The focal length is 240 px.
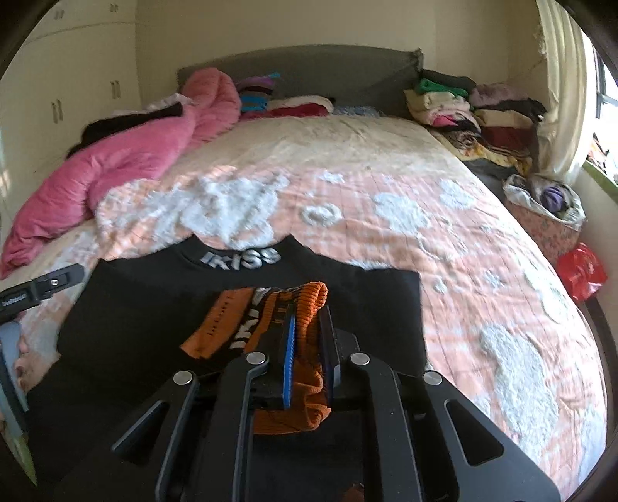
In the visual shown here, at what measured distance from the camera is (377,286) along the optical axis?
0.226 m

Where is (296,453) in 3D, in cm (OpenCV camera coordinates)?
(-0.7, 13.4, 11.7)

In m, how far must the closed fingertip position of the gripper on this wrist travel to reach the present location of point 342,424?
0.084

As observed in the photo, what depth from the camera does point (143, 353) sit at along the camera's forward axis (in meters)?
0.161

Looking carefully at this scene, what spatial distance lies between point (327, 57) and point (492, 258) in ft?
6.171

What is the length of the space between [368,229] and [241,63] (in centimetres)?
199.5

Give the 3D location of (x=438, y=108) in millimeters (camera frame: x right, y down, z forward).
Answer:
(783, -866, 1061)

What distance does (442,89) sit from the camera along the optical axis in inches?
40.50

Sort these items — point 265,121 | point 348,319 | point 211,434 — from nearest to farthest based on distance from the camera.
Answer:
point 211,434 < point 348,319 < point 265,121

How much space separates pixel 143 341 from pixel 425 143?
3.407ft

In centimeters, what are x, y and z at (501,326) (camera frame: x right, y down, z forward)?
(21.3, 8.1, 18.6)

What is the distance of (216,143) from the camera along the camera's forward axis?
0.895 metres

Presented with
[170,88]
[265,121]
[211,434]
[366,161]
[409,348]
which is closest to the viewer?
[211,434]

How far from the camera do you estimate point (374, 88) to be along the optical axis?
1437 mm

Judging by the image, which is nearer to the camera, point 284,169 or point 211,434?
point 211,434

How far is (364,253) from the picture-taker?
294 mm

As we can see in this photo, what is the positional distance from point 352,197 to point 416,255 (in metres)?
0.181

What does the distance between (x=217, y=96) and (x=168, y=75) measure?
1145mm

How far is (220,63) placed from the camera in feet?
4.783

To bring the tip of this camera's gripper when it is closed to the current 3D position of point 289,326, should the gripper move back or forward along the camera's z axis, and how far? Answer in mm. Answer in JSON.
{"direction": "back", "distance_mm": 35}

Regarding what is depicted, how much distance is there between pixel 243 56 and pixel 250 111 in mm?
672

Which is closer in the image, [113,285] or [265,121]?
[113,285]

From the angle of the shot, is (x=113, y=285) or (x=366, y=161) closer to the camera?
(x=113, y=285)

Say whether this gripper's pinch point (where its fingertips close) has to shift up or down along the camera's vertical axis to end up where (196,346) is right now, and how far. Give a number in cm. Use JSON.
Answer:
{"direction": "down", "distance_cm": 3.1}

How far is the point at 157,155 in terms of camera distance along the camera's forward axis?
1.835 feet

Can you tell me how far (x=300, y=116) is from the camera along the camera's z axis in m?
1.363

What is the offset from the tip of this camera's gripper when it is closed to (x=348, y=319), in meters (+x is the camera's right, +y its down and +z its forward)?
(0.035, 0.021, 0.070)
